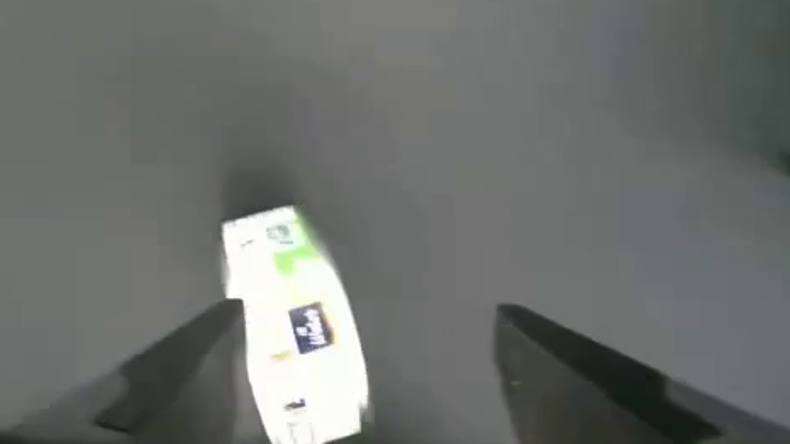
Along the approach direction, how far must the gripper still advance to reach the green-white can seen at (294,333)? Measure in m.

0.035 metres

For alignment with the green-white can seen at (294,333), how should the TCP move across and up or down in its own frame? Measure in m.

0.019 metres to the left / 0.023 metres down

